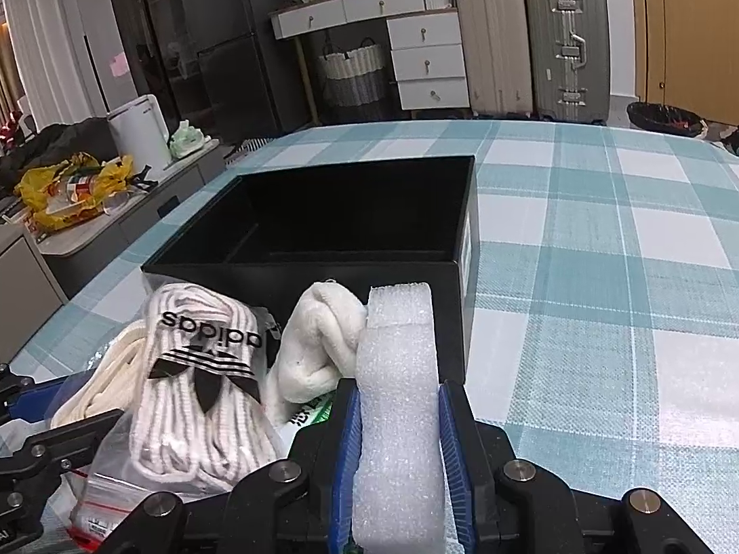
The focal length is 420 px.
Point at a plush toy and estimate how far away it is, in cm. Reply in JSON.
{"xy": [315, 351], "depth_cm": 16.3}
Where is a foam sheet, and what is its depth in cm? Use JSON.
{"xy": [398, 412], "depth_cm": 10.8}
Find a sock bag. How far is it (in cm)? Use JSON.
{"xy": [203, 385], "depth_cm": 14.4}
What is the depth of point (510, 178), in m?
0.382
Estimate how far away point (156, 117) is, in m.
0.951
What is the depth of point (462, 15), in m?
1.507
